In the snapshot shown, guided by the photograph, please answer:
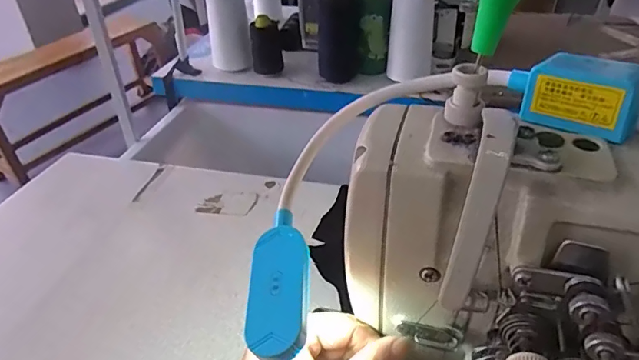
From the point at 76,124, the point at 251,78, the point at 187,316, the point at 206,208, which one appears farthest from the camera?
the point at 76,124

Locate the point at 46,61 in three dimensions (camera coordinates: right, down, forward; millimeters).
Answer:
(-1018, -440, 1828)

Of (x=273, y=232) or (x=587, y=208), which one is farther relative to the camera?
(x=273, y=232)

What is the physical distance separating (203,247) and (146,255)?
0.06 m

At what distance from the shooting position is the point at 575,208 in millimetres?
205

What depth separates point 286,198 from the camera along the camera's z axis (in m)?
0.30

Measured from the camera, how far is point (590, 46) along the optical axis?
103.8 centimetres

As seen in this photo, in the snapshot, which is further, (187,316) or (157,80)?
(157,80)

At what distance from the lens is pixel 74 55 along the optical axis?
1.89 metres

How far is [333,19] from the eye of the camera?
2.760ft

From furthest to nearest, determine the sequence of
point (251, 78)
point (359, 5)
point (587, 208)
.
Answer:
1. point (251, 78)
2. point (359, 5)
3. point (587, 208)

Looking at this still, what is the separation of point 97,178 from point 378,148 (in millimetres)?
557

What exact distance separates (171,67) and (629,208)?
90.9 centimetres

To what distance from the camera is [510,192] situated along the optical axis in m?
0.22

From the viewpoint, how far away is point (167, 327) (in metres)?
0.48

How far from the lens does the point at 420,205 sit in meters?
0.23

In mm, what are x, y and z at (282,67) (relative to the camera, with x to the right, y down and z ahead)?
(-72, -218, 940)

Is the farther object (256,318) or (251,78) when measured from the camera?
(251,78)

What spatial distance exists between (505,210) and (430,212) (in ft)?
0.11

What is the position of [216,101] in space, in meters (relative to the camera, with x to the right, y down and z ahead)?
(-0.199, -0.153, 0.943)

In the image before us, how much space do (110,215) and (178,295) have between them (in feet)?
0.61

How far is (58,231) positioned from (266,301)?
1.542ft

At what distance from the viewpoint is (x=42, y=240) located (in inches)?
23.53
